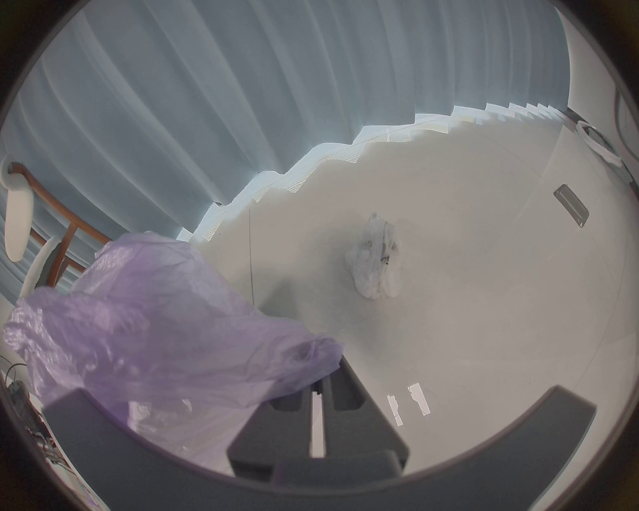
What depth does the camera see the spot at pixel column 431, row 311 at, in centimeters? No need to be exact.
21 centimeters
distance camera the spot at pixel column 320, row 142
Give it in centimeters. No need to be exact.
50 centimeters
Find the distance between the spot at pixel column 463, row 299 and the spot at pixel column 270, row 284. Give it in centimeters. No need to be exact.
33 centimeters
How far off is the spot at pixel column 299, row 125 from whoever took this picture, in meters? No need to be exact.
0.42 meters
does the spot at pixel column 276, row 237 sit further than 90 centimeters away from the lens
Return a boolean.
False
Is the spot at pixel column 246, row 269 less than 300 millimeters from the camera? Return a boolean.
False
